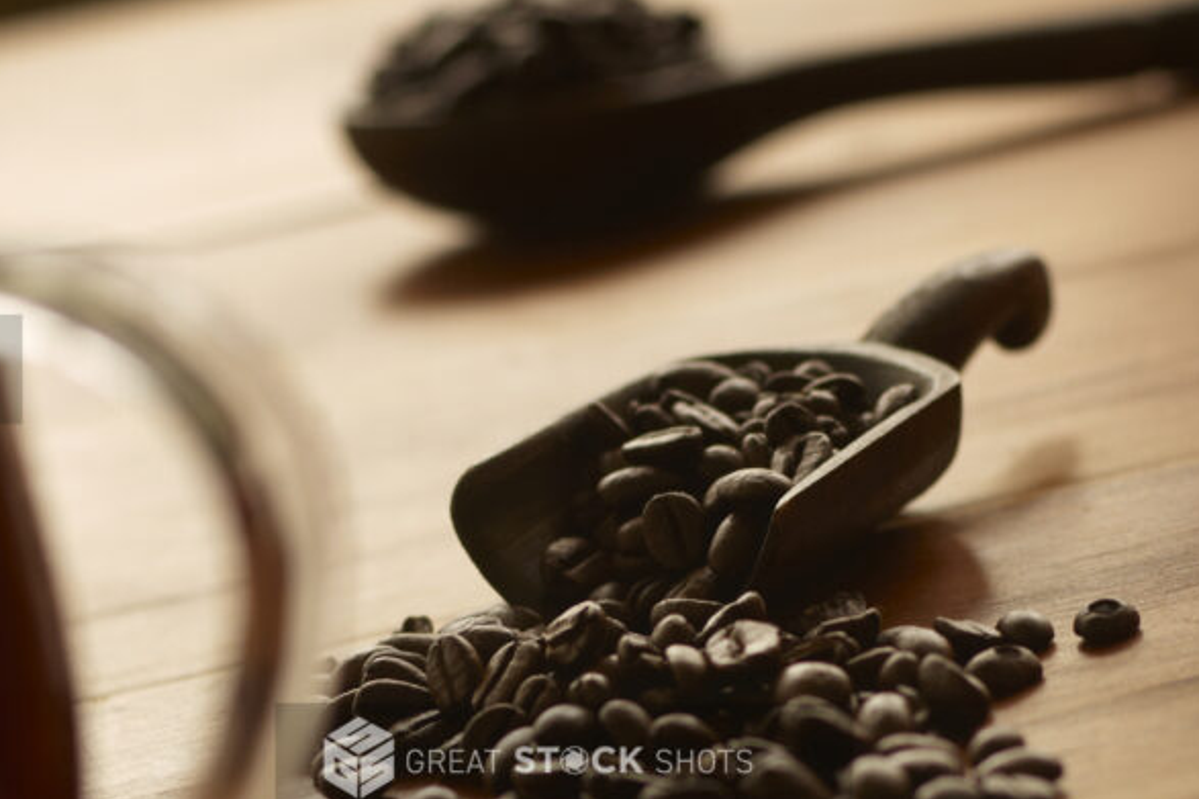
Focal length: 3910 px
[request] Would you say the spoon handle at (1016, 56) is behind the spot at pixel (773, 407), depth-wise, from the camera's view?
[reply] yes
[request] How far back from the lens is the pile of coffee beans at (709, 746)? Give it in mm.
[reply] Somewhere near 481 millimeters.
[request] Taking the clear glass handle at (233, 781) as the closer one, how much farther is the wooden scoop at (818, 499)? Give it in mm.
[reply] 143 millimeters, approximately.
